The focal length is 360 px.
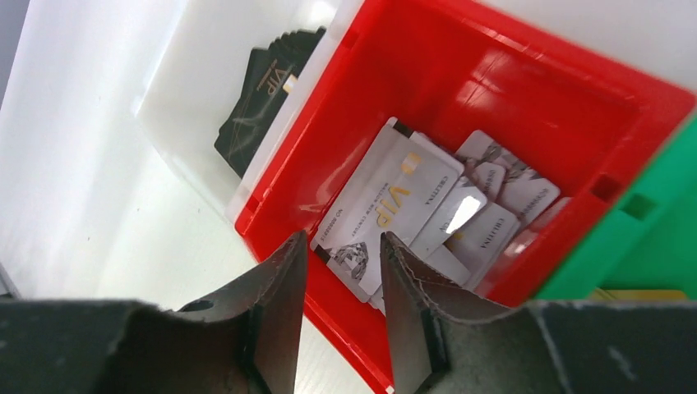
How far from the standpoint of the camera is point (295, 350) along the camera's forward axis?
113 millimetres

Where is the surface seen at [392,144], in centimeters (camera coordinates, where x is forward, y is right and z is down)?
(20.2, 2.6, -3.0)

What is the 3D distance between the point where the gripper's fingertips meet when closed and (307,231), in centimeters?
7.4

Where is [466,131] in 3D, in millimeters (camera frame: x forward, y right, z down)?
(198, 67, -37)

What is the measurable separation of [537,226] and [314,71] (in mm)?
129

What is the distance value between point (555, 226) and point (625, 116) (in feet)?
0.133

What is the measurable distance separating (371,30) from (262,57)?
0.126m

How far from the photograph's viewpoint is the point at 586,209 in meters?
0.111

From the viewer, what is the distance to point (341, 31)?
0.156m

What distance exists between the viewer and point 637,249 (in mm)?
164

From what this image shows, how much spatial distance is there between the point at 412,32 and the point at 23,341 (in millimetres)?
164

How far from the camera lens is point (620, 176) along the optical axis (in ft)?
0.351

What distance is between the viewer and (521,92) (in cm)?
17.9

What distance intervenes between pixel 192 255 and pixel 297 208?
0.163 metres

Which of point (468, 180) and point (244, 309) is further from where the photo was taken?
point (468, 180)

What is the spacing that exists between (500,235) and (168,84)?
8.65 inches

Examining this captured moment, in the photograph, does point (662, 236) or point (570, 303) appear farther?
point (662, 236)

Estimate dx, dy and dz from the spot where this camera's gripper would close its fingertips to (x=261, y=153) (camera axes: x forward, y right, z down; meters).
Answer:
(0.025, -0.040, -0.039)

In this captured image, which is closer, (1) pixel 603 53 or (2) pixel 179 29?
(1) pixel 603 53

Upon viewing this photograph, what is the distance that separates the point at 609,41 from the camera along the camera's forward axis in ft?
0.573

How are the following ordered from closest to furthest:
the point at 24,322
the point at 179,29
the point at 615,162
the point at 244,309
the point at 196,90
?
the point at 24,322
the point at 244,309
the point at 615,162
the point at 179,29
the point at 196,90

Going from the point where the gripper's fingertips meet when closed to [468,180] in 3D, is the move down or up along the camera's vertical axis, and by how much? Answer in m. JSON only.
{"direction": "up", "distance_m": 0.026}

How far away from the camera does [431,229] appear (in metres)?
0.189

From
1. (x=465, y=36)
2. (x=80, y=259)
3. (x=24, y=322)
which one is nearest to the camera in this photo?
(x=24, y=322)

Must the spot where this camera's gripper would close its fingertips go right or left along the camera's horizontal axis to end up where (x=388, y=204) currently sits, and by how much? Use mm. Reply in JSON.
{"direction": "right", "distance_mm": 25}

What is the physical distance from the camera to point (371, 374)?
0.605ft

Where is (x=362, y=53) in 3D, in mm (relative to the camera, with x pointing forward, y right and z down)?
(156, 7, -64)
